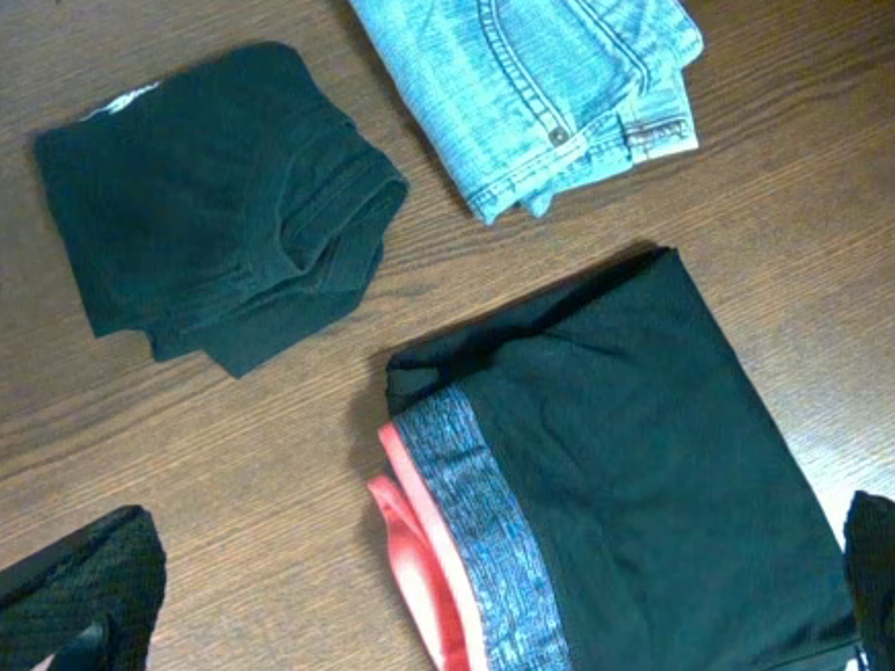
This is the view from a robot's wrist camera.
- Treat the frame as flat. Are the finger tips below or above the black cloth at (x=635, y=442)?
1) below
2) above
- 1)
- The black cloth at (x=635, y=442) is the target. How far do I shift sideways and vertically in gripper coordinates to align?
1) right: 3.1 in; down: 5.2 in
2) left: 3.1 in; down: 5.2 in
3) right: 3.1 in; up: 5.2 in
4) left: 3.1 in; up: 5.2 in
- 1)
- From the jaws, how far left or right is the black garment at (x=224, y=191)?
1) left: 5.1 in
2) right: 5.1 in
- 1)
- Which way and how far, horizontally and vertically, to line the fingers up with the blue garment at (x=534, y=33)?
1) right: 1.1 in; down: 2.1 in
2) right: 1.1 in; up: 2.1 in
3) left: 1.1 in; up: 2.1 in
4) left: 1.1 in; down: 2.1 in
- 2)
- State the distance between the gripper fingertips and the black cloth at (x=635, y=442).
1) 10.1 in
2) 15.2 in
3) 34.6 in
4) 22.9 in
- 1)
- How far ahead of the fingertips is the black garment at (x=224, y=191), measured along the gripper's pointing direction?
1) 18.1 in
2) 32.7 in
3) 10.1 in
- 3)
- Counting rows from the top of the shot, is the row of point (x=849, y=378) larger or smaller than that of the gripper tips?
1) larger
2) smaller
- 2)
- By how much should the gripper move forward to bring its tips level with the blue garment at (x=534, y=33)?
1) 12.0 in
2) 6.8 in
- 1)
